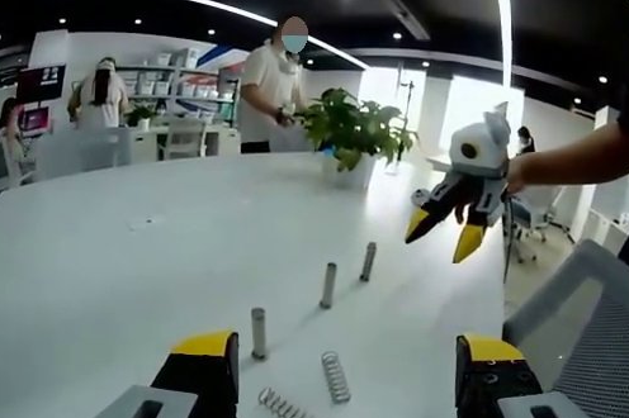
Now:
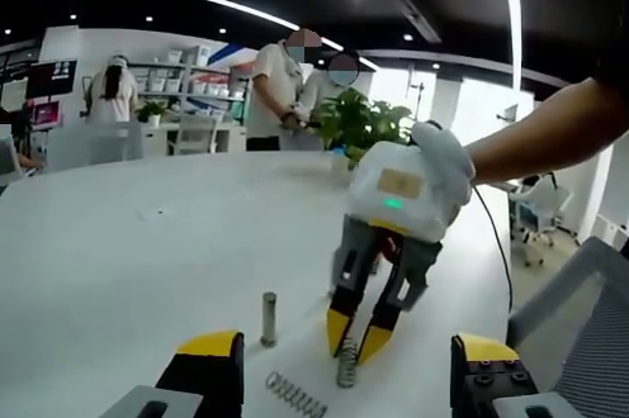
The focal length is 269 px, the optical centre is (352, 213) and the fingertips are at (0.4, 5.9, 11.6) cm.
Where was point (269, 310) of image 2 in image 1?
[258, 327]
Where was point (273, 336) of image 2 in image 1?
[264, 350]
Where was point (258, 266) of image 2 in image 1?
[249, 277]
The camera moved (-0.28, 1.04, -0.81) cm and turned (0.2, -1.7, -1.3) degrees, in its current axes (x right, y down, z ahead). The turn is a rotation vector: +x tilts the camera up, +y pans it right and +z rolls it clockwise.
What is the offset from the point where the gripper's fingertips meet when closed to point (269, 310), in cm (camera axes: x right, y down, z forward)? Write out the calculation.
Same point in image 1: (258, 327)
Lens distortion: too large to triangulate
Depth by eye ≈ 20.7 cm
Right of the camera ≈ -7.0 cm
Down from the camera ≈ 8.2 cm
Offset = (right, down, depth) - fingertips = (-7.0, 8.2, 20.7) - (0.4, 5.9, 11.6) = (-7.4, 2.3, 9.1) cm
Would the fingertips close on that exact spot? no
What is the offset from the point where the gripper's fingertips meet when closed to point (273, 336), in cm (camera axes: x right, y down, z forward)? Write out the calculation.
Same point in image 1: (264, 350)
Lens distortion: too large to triangulate
Depth by eye ≈ 22.1 cm
Right of the camera ≈ -7.3 cm
Down from the camera ≈ 11.3 cm
Offset = (right, down, depth) - fingertips = (-7.3, 11.3, 22.1) - (0.4, 5.9, 11.6) = (-7.7, 5.4, 10.5) cm
Would the fingertips close on that exact spot? no
